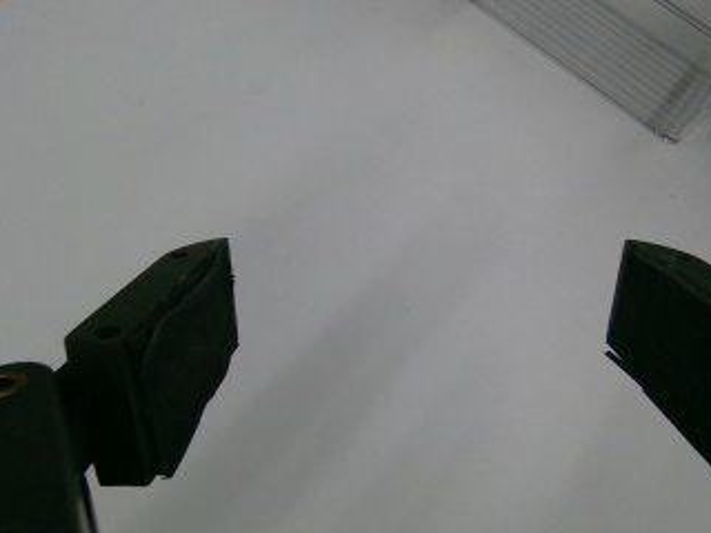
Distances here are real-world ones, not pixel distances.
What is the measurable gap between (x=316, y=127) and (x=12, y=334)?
0.18m

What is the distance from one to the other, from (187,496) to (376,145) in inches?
8.05

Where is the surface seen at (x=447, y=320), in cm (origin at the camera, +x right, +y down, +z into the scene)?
(4.8, 2.8, 24.6)

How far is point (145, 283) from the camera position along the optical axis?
0.08 m

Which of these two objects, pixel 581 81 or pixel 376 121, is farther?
pixel 581 81

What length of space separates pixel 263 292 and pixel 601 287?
188mm

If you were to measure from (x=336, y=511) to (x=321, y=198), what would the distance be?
0.509ft

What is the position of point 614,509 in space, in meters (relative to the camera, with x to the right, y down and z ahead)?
(0.122, 0.114, 0.216)

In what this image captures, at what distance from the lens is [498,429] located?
225mm

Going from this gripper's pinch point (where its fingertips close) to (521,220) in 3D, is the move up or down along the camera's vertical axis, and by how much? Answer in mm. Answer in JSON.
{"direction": "up", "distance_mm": 33}

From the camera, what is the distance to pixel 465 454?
21.9 centimetres

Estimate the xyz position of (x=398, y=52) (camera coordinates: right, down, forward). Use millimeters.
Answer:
(30, -146, 324)

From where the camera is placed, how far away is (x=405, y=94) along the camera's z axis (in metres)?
0.31

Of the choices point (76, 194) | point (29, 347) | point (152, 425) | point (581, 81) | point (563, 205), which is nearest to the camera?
point (152, 425)

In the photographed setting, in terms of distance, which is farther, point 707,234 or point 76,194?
point 707,234

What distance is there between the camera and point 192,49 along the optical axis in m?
0.30

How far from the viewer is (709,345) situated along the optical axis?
71 mm

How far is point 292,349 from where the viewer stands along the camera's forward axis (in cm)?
23.0

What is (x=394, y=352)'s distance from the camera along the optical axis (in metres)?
0.24

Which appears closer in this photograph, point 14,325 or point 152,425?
point 152,425

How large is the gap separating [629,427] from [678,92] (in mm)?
262

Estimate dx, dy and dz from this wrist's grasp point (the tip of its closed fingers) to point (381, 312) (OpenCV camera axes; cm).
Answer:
(-0.6, 1.7, 13.2)

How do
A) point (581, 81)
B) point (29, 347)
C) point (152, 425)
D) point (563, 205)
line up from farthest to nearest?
point (581, 81), point (563, 205), point (29, 347), point (152, 425)

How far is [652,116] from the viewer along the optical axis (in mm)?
329

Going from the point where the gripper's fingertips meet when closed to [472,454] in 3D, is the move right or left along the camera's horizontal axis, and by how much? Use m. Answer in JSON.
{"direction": "right", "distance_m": 0.035}

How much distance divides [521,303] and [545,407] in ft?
0.18

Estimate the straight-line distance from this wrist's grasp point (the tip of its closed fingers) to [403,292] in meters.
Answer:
0.14
